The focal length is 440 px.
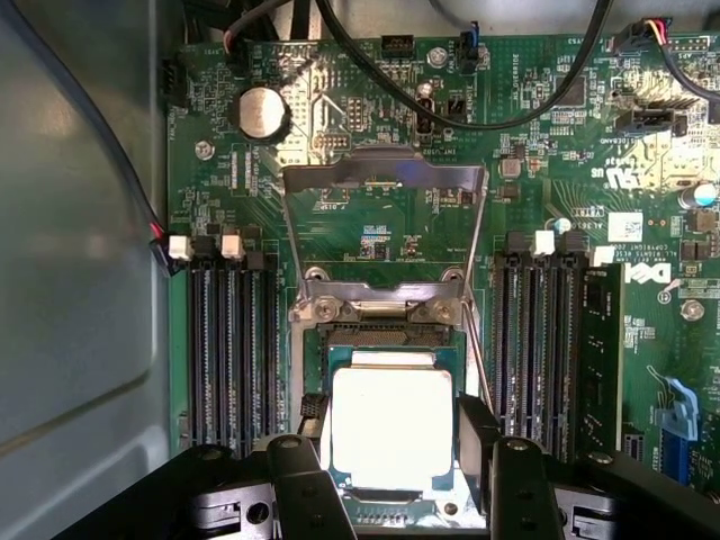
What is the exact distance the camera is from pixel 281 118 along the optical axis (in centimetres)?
17.6

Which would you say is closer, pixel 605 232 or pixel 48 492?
pixel 48 492

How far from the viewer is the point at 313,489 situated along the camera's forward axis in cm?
8.3

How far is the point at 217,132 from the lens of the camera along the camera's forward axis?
0.182 meters

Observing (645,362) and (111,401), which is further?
(645,362)

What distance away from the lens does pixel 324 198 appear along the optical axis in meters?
0.180

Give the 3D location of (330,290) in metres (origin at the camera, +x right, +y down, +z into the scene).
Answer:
(-0.011, 0.006, 0.173)

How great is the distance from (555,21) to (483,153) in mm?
68

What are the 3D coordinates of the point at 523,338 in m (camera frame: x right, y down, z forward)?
(0.065, 0.025, 0.174)

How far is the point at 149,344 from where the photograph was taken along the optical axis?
0.176 metres

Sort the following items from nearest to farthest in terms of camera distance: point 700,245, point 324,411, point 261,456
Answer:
point 261,456 < point 324,411 < point 700,245

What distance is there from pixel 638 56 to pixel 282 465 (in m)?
0.192

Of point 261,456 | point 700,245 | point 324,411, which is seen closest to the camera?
point 261,456

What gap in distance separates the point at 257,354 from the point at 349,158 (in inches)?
3.79

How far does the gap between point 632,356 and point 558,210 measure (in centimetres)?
6.5

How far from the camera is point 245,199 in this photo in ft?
0.599

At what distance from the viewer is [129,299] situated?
16.2cm

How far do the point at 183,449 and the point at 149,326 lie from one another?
5.6 centimetres

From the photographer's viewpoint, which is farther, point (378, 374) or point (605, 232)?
point (605, 232)

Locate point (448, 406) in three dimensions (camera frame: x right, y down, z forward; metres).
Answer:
(0.028, 0.042, 0.141)

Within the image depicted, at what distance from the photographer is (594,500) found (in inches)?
3.50

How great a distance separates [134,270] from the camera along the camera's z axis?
0.543 feet
